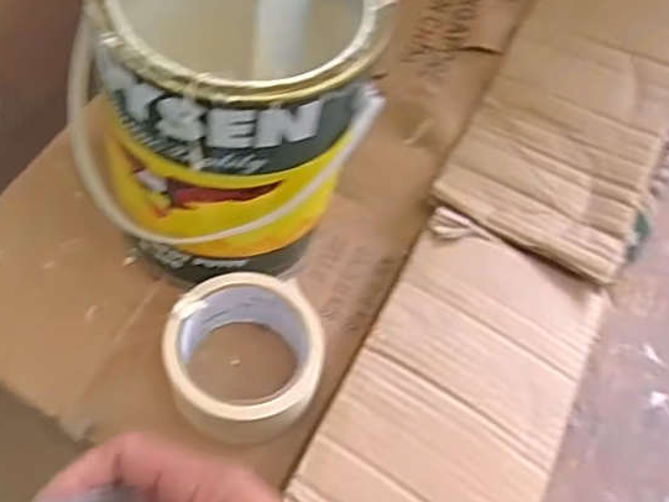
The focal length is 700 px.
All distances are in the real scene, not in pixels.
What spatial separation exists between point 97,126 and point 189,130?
11.0cm

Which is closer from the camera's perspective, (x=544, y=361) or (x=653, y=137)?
(x=544, y=361)

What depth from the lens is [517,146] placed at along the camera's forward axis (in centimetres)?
56.7

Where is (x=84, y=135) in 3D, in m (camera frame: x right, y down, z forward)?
(-0.153, -0.071, 0.407)

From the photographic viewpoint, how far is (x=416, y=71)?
1.990 ft

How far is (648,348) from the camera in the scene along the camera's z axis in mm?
676

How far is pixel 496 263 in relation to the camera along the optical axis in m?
0.52

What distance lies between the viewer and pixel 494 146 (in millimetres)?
564

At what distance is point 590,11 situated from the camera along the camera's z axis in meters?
0.60

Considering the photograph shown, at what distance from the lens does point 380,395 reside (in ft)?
1.43

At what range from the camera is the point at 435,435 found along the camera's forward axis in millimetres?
436

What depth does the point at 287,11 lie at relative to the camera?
0.41 metres

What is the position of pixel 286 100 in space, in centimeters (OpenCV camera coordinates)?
(-2.4, -7.3, 33.4)

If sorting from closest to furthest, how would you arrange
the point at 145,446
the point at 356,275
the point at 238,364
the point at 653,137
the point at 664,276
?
the point at 145,446 → the point at 238,364 → the point at 356,275 → the point at 653,137 → the point at 664,276

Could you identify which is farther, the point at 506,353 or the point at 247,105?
the point at 506,353

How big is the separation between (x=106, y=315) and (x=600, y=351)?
439mm

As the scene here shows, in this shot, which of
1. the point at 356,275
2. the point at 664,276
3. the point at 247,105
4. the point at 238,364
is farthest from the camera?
the point at 664,276

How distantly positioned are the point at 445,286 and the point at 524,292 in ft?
0.19

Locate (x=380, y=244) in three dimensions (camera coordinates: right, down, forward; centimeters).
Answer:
(3.2, -0.5, 52.6)

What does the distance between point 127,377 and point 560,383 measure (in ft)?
0.93

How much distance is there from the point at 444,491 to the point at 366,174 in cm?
24.4

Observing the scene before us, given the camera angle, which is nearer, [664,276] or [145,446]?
[145,446]

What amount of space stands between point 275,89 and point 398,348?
0.20m
